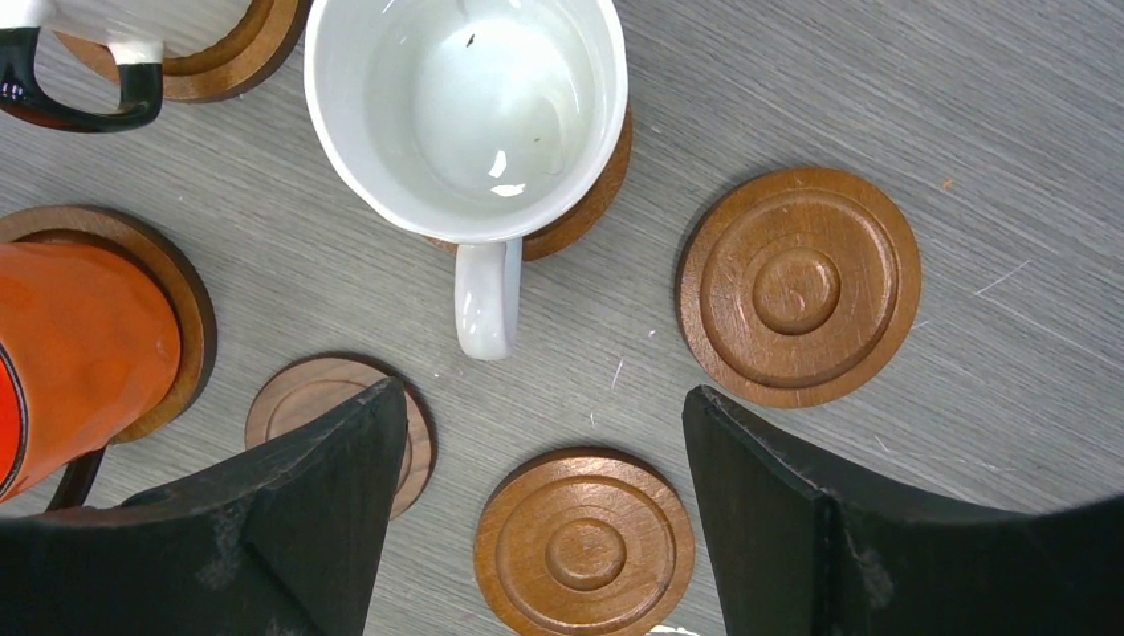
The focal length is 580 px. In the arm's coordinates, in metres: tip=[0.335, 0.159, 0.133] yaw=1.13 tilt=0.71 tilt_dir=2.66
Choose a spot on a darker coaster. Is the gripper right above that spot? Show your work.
Darker coaster: pixel (798, 294)
Where the gripper would land: (539, 321)
Error right in the picture ≈ 0.118 m
Error up in the picture ≈ 0.013 m
Picture right, in the arm's axes = (cos(yaw), sin(yaw)) = (cos(1.13), sin(1.13)) = (0.427, 0.904)
Picture up, in the arm's axes = (-sin(yaw), cos(yaw)) = (-0.904, 0.427)
Move = error right * picture right + error up * picture up = 0.118 * (0.427, 0.904) + 0.013 * (-0.904, 0.427) = (0.039, 0.112) m
Target = tip + move = (0.335, 0.159) + (0.039, 0.112) = (0.374, 0.271) m
Length of the move = sqrt(0.039^2 + 0.112^2) = 0.119 m
Lined up (within 0.02 m)? 0.119 >= 0.02, so no
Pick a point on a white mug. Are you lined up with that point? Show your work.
White mug: pixel (465, 92)
Where the gripper would land: (539, 321)
Error right in the picture ≈ -0.030 m
Error up in the picture ≈ 0.099 m
Picture right, in the arm's axes = (cos(yaw), sin(yaw)) = (cos(1.13), sin(1.13)) = (0.427, 0.904)
Picture up, in the arm's axes = (-sin(yaw), cos(yaw)) = (-0.904, 0.427)
Move = error right * picture right + error up * picture up = -0.030 * (0.427, 0.904) + 0.099 * (-0.904, 0.427) = (-0.102, 0.015) m
Target = tip + move = (0.335, 0.159) + (-0.102, 0.015) = (0.233, 0.174) m
Length of the move = sqrt((-0.102)^2 + 0.015^2) = 0.103 m
Lined up (within 0.02 m)? 0.103 >= 0.02, so no
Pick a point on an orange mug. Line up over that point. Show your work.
Orange mug: pixel (88, 318)
Where the gripper would land: (539, 321)
Error right in the picture ≈ -0.162 m
Error up in the picture ≈ 0.012 m
Picture right, in the arm's axes = (cos(yaw), sin(yaw)) = (cos(1.13), sin(1.13)) = (0.427, 0.904)
Picture up, in the arm's axes = (-sin(yaw), cos(yaw)) = (-0.904, 0.427)
Move = error right * picture right + error up * picture up = -0.162 * (0.427, 0.904) + 0.012 * (-0.904, 0.427) = (-0.080, -0.141) m
Target = tip + move = (0.335, 0.159) + (-0.080, -0.141) = (0.255, 0.018) m
Length of the move = sqrt((-0.080)^2 + (-0.141)^2) = 0.162 m
Lined up to begin with (within 0.02 m)? 0.162 >= 0.02, so no
